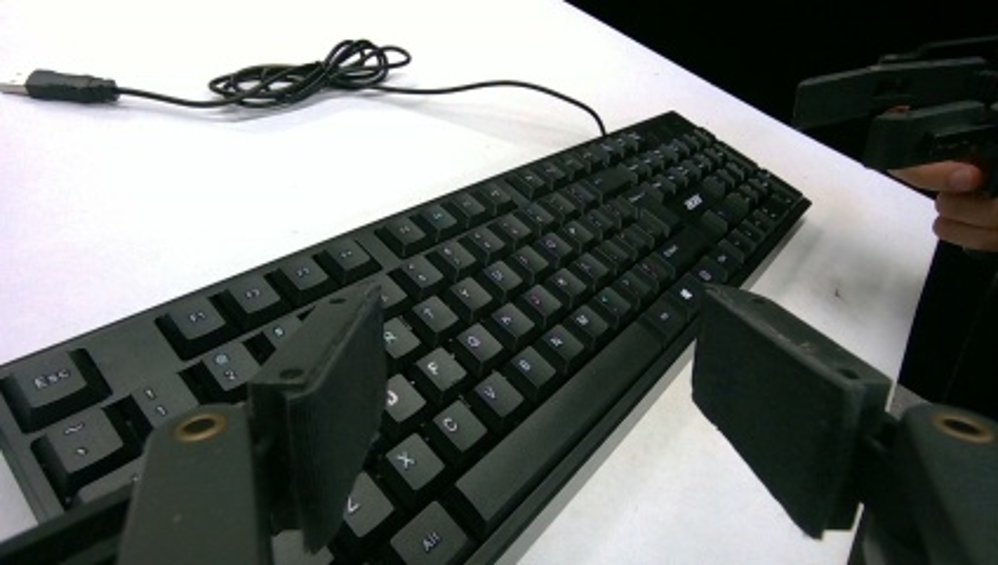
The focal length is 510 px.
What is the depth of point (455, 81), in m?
0.382
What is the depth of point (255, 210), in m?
0.231
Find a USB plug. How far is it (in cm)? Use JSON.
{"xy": [45, 85], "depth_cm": 24.1}
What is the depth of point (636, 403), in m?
0.196
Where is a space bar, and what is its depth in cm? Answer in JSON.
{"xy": [511, 469], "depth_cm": 15.8}
